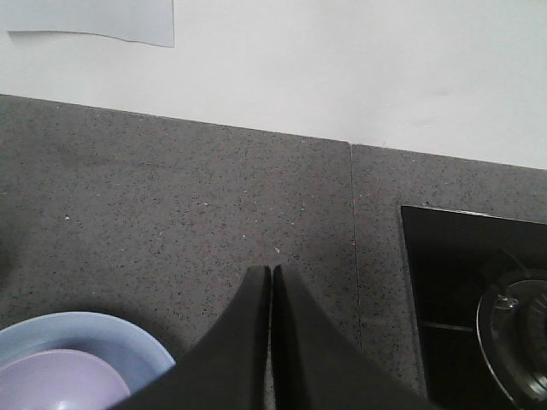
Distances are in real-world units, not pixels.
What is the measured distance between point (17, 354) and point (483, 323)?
0.43 metres

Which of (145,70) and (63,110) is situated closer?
(145,70)

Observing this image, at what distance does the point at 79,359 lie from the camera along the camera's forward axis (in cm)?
34.0

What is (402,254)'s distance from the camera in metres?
0.49

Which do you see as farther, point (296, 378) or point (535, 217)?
point (535, 217)

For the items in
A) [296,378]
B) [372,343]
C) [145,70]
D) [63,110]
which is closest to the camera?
[296,378]

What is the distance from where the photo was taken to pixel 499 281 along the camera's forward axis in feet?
1.52

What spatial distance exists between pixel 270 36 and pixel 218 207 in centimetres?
20.5

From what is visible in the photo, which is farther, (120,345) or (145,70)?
(145,70)

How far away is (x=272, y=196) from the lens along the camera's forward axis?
1.708 ft

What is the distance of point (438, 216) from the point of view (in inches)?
20.72

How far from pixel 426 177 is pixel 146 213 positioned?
36.1cm

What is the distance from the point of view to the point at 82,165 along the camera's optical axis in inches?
20.38

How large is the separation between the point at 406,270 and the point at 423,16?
272 mm

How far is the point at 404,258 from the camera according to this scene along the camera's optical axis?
19.12 inches

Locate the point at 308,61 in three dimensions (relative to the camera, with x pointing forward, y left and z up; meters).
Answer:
(0.502, -0.036, 0.155)

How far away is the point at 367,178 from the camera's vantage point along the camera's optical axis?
0.56 m

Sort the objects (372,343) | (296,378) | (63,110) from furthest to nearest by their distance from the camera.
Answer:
(63,110)
(372,343)
(296,378)

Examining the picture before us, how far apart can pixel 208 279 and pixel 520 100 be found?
0.42 m

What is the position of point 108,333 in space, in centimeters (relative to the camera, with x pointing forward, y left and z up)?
(37.2, 14.6, -12.3)

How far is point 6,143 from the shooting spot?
0.53 m

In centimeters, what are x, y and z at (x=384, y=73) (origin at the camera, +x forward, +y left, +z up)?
(50.6, -12.6, 14.2)

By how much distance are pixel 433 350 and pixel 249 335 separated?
1.280 feet
